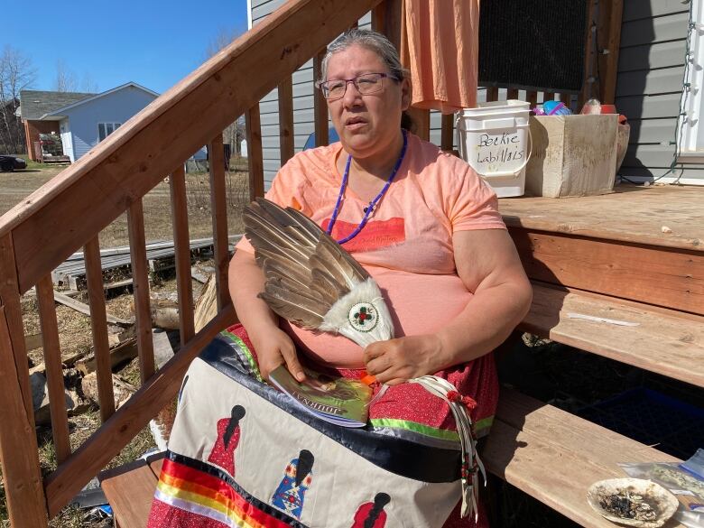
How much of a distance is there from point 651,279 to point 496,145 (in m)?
1.19

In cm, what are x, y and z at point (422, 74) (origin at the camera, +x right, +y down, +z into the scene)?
(34, -91, 261)

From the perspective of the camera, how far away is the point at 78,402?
317 cm

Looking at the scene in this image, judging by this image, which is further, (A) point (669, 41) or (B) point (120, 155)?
(A) point (669, 41)

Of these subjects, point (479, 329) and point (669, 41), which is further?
point (669, 41)

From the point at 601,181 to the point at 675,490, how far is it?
1.99m

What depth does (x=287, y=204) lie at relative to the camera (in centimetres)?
181

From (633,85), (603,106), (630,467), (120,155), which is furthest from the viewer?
(633,85)

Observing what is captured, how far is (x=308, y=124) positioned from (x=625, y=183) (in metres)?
4.60

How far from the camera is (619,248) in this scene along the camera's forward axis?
1.74m

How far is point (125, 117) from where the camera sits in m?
35.9

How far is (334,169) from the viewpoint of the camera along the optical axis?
1.83 metres

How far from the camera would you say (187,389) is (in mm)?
1466

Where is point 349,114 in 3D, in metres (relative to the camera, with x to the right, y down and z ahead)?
(-0.01, -0.46, 1.67)

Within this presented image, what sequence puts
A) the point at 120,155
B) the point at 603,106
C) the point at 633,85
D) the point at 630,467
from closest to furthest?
the point at 630,467, the point at 120,155, the point at 603,106, the point at 633,85

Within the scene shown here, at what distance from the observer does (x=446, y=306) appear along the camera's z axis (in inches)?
60.6

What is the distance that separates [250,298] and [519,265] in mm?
806

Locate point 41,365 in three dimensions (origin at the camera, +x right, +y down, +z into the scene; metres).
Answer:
(-2.05, 0.67, 3.61)

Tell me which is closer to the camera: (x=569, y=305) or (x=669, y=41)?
(x=569, y=305)

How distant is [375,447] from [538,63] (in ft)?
9.91

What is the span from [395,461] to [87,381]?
8.89 feet

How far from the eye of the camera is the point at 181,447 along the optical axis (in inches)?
56.0

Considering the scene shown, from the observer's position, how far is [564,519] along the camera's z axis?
2.06 m
